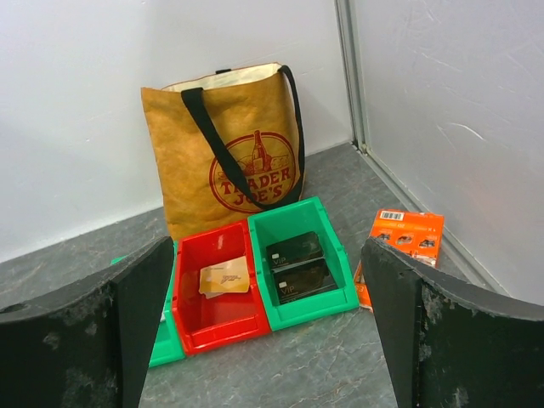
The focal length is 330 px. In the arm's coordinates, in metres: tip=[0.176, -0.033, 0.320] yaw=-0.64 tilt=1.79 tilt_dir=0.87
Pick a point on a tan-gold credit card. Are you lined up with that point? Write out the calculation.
Tan-gold credit card: pixel (227, 276)
Spot straight below the gripper: below the picture
Gap right in the picture ≈ -0.150 m
Gap up in the picture ≈ 0.251 m
Picture right, in the arm's axes = (cos(yaw), sin(yaw)) = (cos(-0.64), sin(-0.64)) = (0.802, -0.597)
Picture up, in the arm's axes = (-sin(yaw), cos(yaw)) = (0.597, 0.802)
Move = gap right × picture right + gap up × picture up = -0.150 × (0.802, -0.597) + 0.251 × (0.597, 0.802) = (0.030, 0.291) m
New position = tip + move = (0.176, -0.033) + (0.030, 0.291) = (0.206, 0.258) m
Distance to move = √(0.030² + 0.291²) = 0.293 m
Lined up (within 0.02 m)? 0.293 ≥ 0.02, so no
